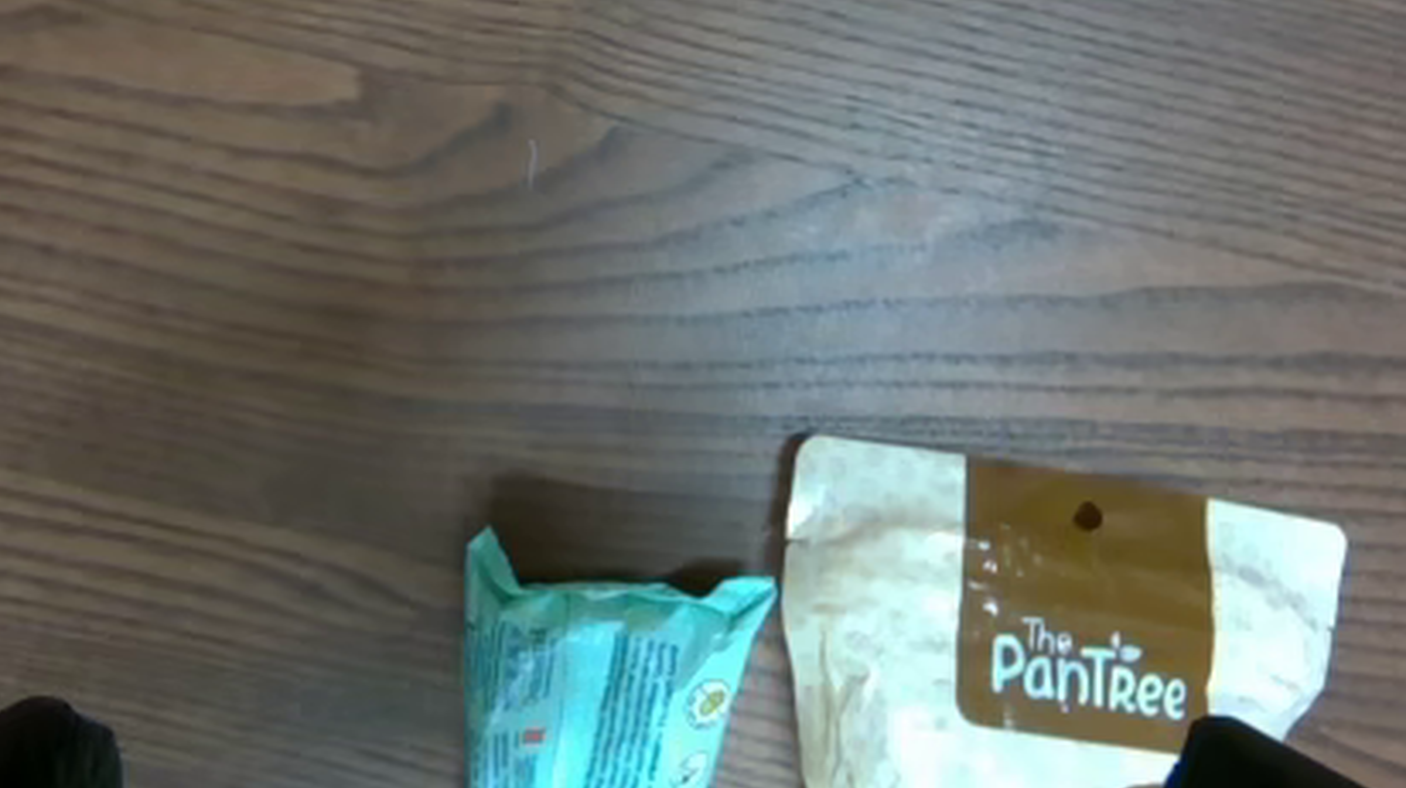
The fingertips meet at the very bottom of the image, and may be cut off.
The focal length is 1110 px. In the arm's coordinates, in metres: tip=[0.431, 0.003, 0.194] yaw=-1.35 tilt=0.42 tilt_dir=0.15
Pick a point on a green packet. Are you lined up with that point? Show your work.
Green packet: at (602, 663)
Where the gripper would land: (602, 472)
Offset right in the picture ~ 0.000 m
Offset up in the picture ~ -0.042 m
Picture right, in the arm's axes = (cos(yaw), sin(yaw)) = (cos(-1.35), sin(-1.35)) = (0.219, -0.976)
Picture up, in the arm's axes = (-sin(yaw), cos(yaw)) = (0.976, 0.219)
Move = offset right * picture right + offset up * picture up = 0.000 * (0.219, -0.976) + (-0.042) * (0.976, 0.219) = (-0.041, -0.009) m
Goal = tip + move = (0.431, 0.003) + (-0.041, -0.009) = (0.390, -0.006) m
Length of the move = sqrt((-0.041)**2 + (-0.009)**2) = 0.042 m
Lined up (within 0.02 m)? 0.042 >= 0.02, so no
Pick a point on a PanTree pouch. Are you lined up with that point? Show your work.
PanTree pouch: at (1032, 612)
Where the gripper would land: (602, 472)
Offset right in the picture ~ 0.107 m
Offset up in the picture ~ -0.031 m
Picture right, in the arm's axes = (cos(yaw), sin(yaw)) = (cos(-1.35), sin(-1.35)) = (0.219, -0.976)
Picture up, in the arm's axes = (-sin(yaw), cos(yaw)) = (0.976, 0.219)
Move = offset right * picture right + offset up * picture up = 0.107 * (0.219, -0.976) + (-0.031) * (0.976, 0.219) = (-0.007, -0.111) m
Goal = tip + move = (0.431, 0.003) + (-0.007, -0.111) = (0.424, -0.108) m
Length of the move = sqrt((-0.007)**2 + (-0.111)**2) = 0.111 m
Lined up (within 0.02 m)? 0.111 >= 0.02, so no
